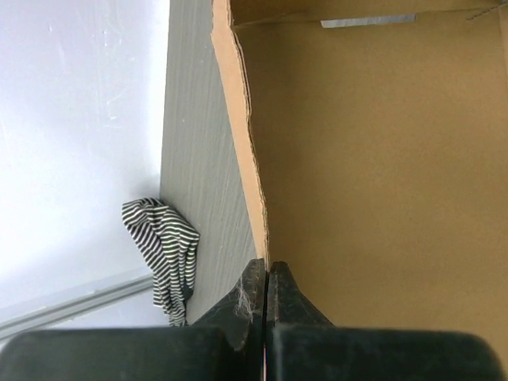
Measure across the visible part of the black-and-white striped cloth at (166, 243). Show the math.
Actual span ≈ 21.0 cm
Endpoints: (150, 199), (187, 299)
Span in the image = √((187 - 150)² + (299 - 199)²) = 107 px
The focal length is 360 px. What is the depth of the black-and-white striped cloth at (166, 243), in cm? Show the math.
Distance = focal length × actual span / span in the image = 360 × 21.0 / 107 = 70.7 cm
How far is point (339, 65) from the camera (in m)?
0.202
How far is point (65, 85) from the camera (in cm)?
53.5
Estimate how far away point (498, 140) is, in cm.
23.3
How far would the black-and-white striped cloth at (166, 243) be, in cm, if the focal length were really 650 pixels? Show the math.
Distance = focal length × actual span / span in the image = 650 × 21.0 / 107 = 127.6 cm
